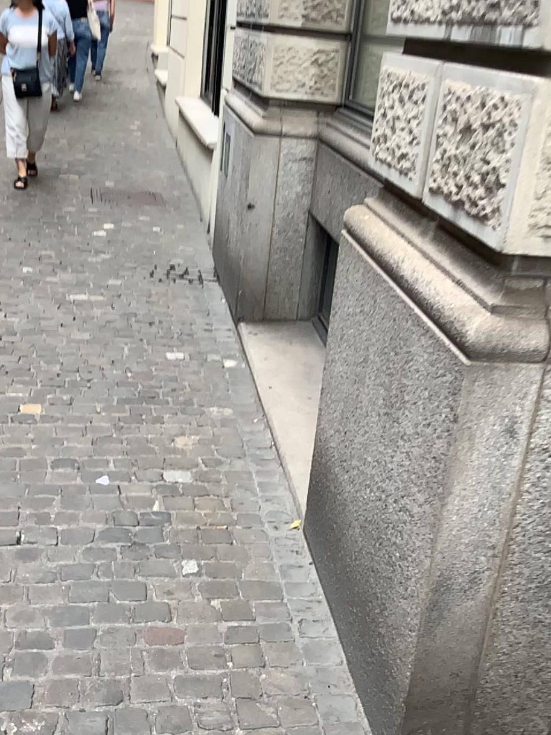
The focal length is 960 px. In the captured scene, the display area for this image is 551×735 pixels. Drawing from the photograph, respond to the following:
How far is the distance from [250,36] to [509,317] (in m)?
3.52

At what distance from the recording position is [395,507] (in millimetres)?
1923

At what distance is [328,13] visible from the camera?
15.2 ft

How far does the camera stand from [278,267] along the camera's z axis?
4813mm

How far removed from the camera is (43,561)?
260 centimetres

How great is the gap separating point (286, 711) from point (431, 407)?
786 millimetres

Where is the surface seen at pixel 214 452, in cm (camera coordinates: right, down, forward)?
(-21, 30, 338)

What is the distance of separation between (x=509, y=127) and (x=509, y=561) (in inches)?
30.6

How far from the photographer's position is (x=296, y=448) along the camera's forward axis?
11.4 ft

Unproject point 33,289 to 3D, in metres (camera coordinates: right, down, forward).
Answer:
(-1.21, -0.39, 4.84)

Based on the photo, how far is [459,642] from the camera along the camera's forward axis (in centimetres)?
182

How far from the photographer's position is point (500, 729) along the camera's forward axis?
1.92 meters

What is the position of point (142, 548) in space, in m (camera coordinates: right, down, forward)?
(-0.38, 0.51, 2.71)

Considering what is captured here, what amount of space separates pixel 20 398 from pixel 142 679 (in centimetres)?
175

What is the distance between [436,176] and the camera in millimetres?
2029

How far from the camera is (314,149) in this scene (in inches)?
182

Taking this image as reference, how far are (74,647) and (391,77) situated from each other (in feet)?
5.07
